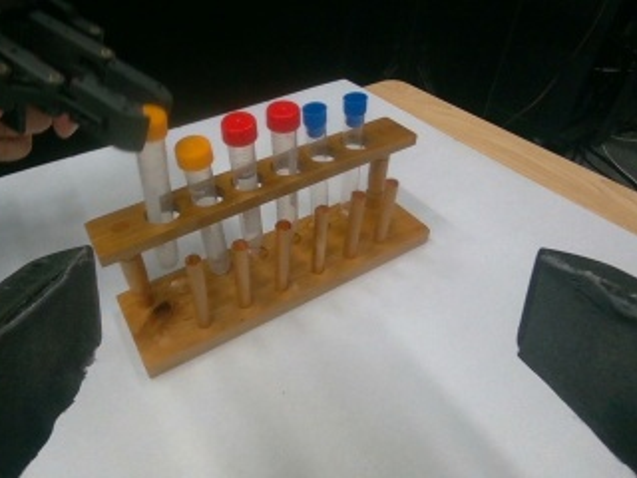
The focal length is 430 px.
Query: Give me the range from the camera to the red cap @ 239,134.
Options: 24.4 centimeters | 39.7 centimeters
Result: 24.4 centimeters
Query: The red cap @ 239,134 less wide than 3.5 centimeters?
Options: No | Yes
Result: Yes
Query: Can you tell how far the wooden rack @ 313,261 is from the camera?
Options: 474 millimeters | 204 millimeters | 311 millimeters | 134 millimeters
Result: 311 millimeters
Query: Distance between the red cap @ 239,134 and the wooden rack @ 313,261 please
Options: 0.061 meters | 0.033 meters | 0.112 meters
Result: 0.112 meters
